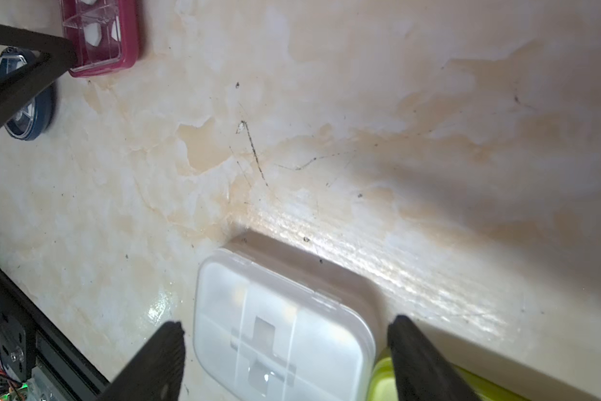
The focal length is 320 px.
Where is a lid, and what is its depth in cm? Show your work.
Location: (282, 344)
Endpoints: (194, 313), (365, 394)
Apparent span = sqrt((365 - 194)^2 + (394 - 313)^2) = 189 px
Physical span: about 9.7 cm
Depth = focal length * physical span / apparent span = 320 * 9.7 / 189 = 16.4 cm
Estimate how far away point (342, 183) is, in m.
0.154
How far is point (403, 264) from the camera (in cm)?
14.4
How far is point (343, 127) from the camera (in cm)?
15.2
